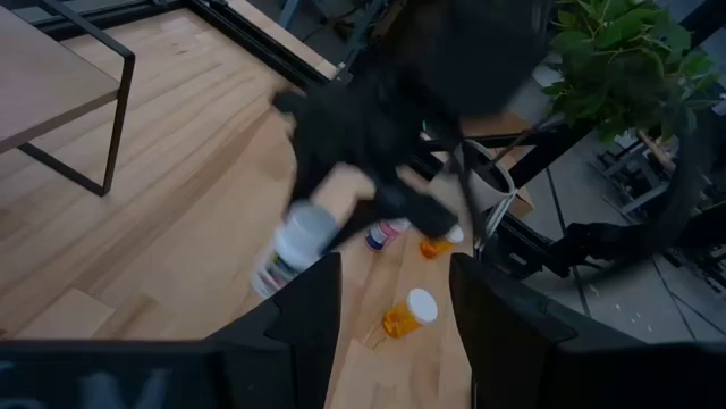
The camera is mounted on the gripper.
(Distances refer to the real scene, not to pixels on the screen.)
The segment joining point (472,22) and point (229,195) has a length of 392 mm.
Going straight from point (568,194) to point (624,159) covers 1787 mm.
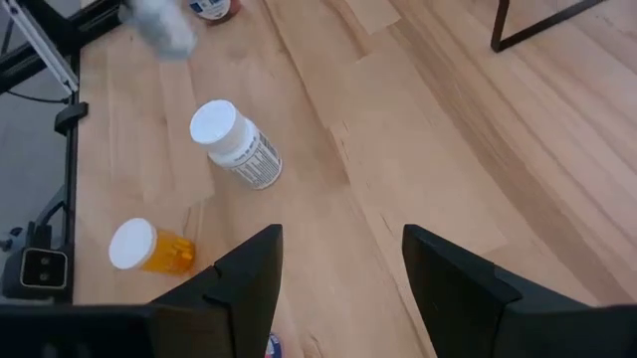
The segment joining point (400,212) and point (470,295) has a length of 223 mm.
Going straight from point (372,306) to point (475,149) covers 164 mm.
